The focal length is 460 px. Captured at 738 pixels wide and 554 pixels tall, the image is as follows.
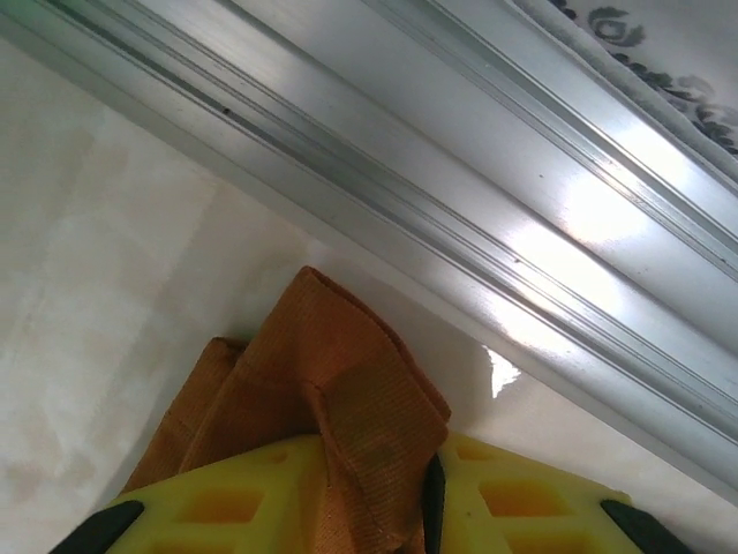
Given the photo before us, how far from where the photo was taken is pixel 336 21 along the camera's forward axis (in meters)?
0.078

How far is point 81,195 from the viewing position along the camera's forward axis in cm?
7.8

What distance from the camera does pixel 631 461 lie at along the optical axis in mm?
102

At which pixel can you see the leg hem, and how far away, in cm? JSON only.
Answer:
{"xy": [356, 381], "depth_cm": 8.0}

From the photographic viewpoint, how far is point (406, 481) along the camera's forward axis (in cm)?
7.8

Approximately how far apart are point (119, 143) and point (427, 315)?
62 mm

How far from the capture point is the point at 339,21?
0.079 meters

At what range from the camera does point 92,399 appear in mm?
91

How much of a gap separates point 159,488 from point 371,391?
0.036 m

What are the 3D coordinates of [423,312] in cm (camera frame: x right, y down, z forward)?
(1.1, 0.6, 8.8)

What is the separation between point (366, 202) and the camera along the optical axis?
84 millimetres

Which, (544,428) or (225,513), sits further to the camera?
(544,428)

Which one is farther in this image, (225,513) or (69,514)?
(69,514)

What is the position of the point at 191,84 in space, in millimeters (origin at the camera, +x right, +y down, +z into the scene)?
(-30, -33, 76)

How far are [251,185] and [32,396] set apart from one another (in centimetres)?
6.2

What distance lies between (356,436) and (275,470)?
1.4 centimetres

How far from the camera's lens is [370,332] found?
0.081 meters
